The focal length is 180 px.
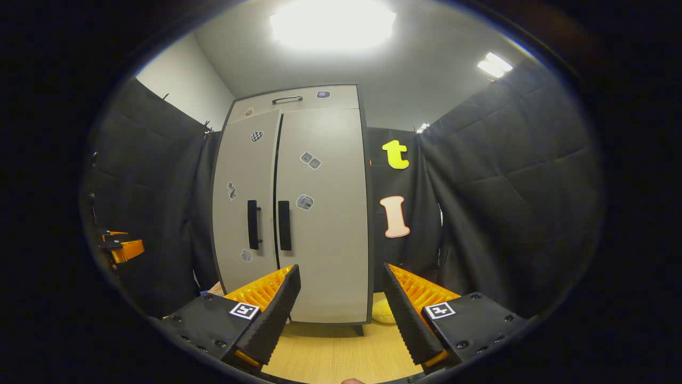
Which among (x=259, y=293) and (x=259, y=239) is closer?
(x=259, y=293)

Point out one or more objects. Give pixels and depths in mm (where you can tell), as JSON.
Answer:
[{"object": "shoe cabinet", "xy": [290, 208], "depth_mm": 453}, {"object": "tabletop", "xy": [335, 352]}]

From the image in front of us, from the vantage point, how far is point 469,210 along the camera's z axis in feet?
2.602

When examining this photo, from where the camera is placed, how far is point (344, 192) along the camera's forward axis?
47.5 centimetres

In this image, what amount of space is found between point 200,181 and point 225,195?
3.207 feet

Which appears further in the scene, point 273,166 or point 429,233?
point 429,233

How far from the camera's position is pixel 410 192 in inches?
48.04

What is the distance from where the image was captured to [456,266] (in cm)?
81.7

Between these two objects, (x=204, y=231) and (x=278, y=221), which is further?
(x=204, y=231)

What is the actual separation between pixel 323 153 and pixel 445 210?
95.7 cm

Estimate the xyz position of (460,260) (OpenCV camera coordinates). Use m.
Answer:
(0.718, 0.443, 0.784)

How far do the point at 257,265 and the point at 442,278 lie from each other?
1142 mm

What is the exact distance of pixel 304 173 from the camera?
0.476m

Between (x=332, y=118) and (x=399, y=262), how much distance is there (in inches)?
43.51

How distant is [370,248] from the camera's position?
0.457 metres

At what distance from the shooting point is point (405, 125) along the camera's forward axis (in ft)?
4.871

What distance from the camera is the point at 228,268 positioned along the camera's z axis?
434 millimetres

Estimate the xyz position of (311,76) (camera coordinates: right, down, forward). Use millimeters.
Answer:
(-471, -2069, 1952)
